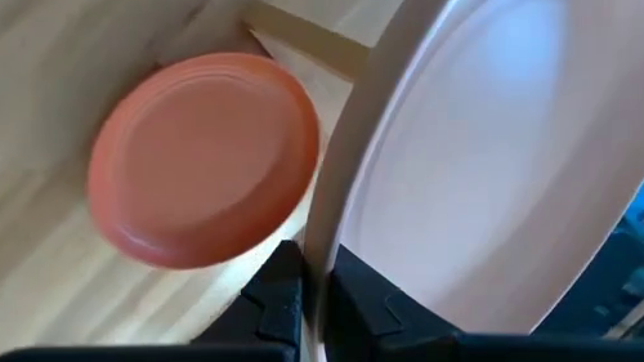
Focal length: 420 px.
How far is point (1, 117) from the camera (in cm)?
27.0
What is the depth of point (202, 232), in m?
0.389
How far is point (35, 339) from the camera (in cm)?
37.8
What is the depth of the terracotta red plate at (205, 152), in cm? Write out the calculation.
Physical size ≈ 19.2 cm
Edges: (118, 246), (289, 75)
Size in the image = √((289 − 118)² + (246 − 75)²) = 242 px
Depth = focal length × physical size ÷ size in the image = 420 × 19.2 ÷ 242 = 33.3 cm
